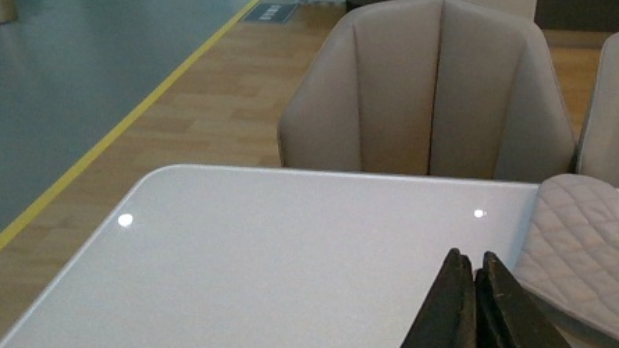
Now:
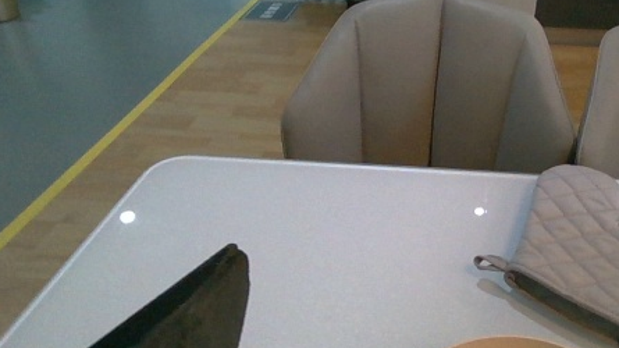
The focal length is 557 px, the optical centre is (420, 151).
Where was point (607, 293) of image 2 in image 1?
[609, 308]
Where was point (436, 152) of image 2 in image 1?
[434, 159]
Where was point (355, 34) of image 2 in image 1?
[353, 40]
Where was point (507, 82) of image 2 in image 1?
[506, 89]
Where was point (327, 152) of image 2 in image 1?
[325, 159]
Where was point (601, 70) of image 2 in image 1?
[602, 76]
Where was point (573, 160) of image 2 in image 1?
[574, 168]
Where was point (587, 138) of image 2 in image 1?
[588, 145]
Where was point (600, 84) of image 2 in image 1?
[601, 91]
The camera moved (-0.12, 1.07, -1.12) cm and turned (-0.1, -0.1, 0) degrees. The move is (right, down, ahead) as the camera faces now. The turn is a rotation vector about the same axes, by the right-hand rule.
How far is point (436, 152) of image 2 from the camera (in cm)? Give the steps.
Match in image 1: (434, 159)
Lens distortion: small
Without the rotation = (434, 159) rotated by (0.1, 0.1, 0) degrees = (435, 158)
Parallax in y = 158 − 152 = 6 px, too small to triangulate
Depth by eye ≈ 95.4 cm
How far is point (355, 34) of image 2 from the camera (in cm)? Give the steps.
Match in image 1: (353, 40)
Lens distortion: small
Without the rotation = (353, 40) rotated by (0.1, 0.1, 0) degrees = (354, 39)
Parallax in y = 39 − 34 = 5 px, too small to triangulate
Depth by eye ≈ 87.7 cm
